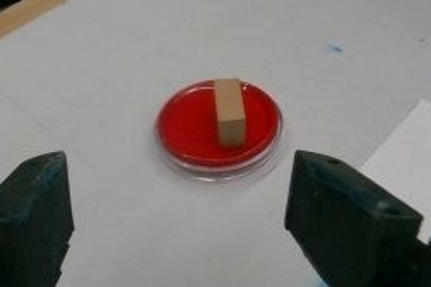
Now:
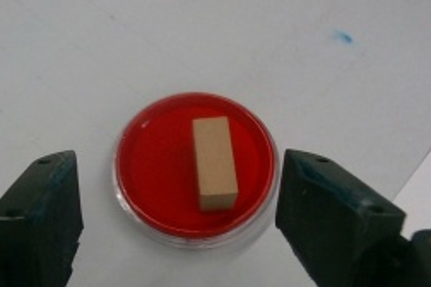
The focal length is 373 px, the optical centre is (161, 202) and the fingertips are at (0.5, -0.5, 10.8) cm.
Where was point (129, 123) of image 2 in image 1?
[167, 101]
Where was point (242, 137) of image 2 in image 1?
[253, 104]
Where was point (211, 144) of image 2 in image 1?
[226, 91]
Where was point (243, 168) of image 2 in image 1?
[253, 119]
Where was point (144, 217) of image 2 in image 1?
[176, 154]
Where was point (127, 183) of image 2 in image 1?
[165, 135]
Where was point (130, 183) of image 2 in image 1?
[168, 135]
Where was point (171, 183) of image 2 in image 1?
[198, 134]
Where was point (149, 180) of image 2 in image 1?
[181, 132]
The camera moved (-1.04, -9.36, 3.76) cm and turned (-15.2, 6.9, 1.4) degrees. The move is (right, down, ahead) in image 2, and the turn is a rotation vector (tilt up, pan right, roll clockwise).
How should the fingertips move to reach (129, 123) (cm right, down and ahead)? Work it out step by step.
In image 1: (167, 101)
Lens distortion: small
Without the rotation = (167, 101) rotated by (15.2, -6.9, -1.4) degrees = (116, -17)
Shift in y = -17 - 123 = -140 px
Pixels from centre = -17 - 202 = -219 px
Depth = (focal length × move down - pixels from centre × move ahead) / shift = (373 × (-9.36) - (-219) × 3.76) / (-140) = (-3491.28 - (-823.44)) / (-140) = -2667.84 / (-140) = 19.1 cm
Right of the camera = (x - centre x) × depth / focal length = (129 - 161) × 19.1 / 373 = -1.6 cm
Down from the camera = (y - centre y) × depth / focal length = (123 - 202) × 19.1 / 373 = -4.0 cm
Offset = (right, down, depth) - fingertips = (-1.6, -4.0, 19.1) - (0.5, -0.5, 10.8) = (-2.1, -3.5, 8.3) cm
Between the fingers? no
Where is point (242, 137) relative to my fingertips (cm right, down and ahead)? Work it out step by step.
In image 1: (253, 104)
Lens distortion: small
Without the rotation = (253, 104) rotated by (15.2, -6.9, -1.4) degrees = (210, -11)
Shift in y = -11 - 137 = -148 px
Pixels from centre = -11 - 202 = -213 px
Depth = (focal length × move down - pixels from centre × move ahead) / shift = (373 × (-9.36) - (-213) × 3.76) / (-148) = (-3491.28 - (-800.88)) / (-148) = -2690.4 / (-148) = 18.2 cm
Right of the camera = (x - centre x) × depth / focal length = (242 - 161) × 18.2 / 373 = 4.0 cm
Down from the camera = (y - centre y) × depth / focal length = (137 - 202) × 18.2 / 373 = -3.2 cm
Offset = (right, down, depth) - fingertips = (4.0, -3.2, 18.2) - (0.5, -0.5, 10.8) = (3.5, -2.7, 7.4) cm
Between the fingers? no
